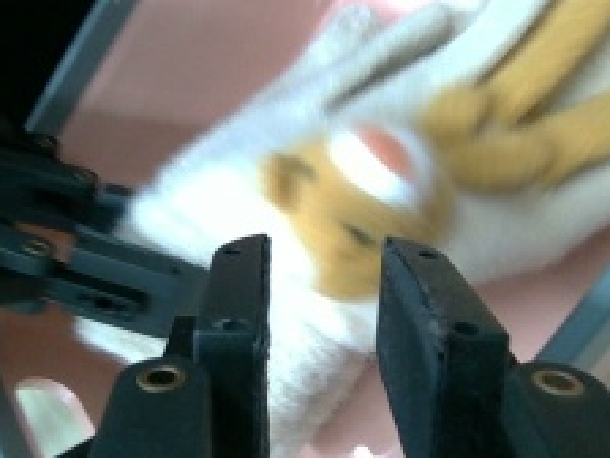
Question: From the camera, how far is the spot at 172,44? Tell me briefly.
Answer: About 228 mm from the camera.

Question: Is the glove at 491,118 less than 90 mm from the camera?
Answer: No

Question: Quick sanity check: the spot at 589,347 more than 40 mm out from the camera?
Answer: Yes

Question: Check whether the spot at 494,303 lies at a greater depth than the spot at 287,205.
Answer: Yes

Question: If I drew a straight line from the glove at 491,118 to the spot at 589,347, how long would it be? Tell me briefly.
Answer: Around 100 mm, point to point.

Question: If you measured straight from the spot at 349,4 to the spot at 352,66 with a ruler, what would you get? Tell me briefly.
Answer: Roughly 76 mm.

Question: Find the distance between the spot at 352,66 and the camera. Tell me briefly.
Answer: About 196 mm from the camera.

